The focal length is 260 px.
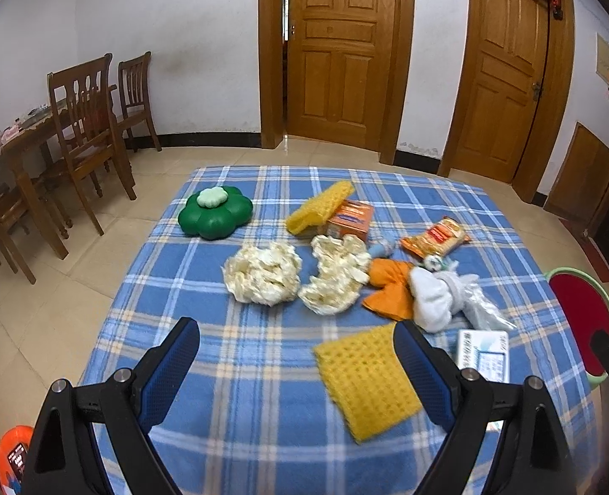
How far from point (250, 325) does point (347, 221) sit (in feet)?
0.445

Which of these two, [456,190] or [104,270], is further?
[104,270]

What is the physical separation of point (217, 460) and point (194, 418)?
38 mm

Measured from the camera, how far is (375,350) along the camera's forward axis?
18.6 cm

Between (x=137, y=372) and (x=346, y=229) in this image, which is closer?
(x=137, y=372)

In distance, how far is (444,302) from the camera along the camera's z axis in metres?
0.201

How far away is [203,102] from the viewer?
1668mm

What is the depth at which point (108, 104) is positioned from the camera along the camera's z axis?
36.64 inches

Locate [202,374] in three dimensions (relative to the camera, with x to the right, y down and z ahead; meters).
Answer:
(-0.082, 0.103, 0.180)

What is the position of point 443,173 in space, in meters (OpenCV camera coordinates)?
(1.039, -0.553, 1.684)

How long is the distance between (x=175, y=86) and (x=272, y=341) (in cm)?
217.0

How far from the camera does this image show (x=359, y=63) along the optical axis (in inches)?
58.60

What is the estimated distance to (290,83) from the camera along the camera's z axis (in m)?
1.770

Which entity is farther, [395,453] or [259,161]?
[259,161]

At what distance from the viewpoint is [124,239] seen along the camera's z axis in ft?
3.676

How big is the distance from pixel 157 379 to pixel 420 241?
0.941 feet

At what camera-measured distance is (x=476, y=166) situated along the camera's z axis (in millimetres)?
1765

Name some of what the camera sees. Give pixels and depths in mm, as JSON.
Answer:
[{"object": "blue plaid counter", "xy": [258, 392], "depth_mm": 174}, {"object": "yellow sponge", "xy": [364, 387], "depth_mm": 164}, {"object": "snack bag", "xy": [433, 238], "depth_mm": 280}]
